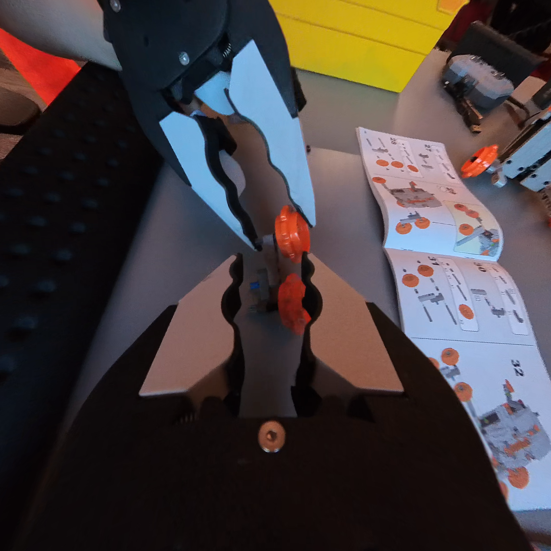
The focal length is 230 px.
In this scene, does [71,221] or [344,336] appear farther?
[71,221]

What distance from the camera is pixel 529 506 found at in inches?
5.71

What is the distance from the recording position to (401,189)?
0.802ft

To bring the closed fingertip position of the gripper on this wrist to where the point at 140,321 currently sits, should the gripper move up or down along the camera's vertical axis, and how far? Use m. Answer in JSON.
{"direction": "down", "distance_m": 0.044}

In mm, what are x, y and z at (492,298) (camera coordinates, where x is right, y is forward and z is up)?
(192, 205, -20)

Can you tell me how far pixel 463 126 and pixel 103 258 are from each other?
489 millimetres

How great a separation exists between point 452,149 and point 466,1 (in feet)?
0.501

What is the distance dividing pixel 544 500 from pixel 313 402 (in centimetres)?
15.9

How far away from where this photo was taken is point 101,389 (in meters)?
0.063

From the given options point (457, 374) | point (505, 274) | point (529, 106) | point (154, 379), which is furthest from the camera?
point (529, 106)

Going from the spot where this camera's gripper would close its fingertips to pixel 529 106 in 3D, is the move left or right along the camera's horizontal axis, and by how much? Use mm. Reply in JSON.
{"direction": "right", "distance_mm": 467}

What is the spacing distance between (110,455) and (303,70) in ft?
1.487

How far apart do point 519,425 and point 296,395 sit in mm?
164

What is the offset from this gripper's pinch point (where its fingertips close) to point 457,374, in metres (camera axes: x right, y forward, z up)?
(0.138, 0.020, -0.088)

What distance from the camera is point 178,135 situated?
0.145m

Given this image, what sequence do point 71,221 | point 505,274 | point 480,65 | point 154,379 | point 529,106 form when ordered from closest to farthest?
point 154,379, point 71,221, point 505,274, point 480,65, point 529,106

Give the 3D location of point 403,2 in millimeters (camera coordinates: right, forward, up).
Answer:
(147, 266, 314)

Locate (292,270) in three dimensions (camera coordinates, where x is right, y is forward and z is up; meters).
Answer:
(0.014, 0.190, 0.004)

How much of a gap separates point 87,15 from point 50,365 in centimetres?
29.2

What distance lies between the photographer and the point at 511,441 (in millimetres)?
160

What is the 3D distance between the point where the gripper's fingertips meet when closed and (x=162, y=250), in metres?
0.089

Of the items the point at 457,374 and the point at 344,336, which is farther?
the point at 457,374

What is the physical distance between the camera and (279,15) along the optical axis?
0.934 feet

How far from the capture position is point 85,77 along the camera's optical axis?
21.8cm

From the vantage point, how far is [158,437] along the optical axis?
0.165 ft

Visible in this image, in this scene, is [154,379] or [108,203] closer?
[154,379]

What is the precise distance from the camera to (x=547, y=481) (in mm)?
153
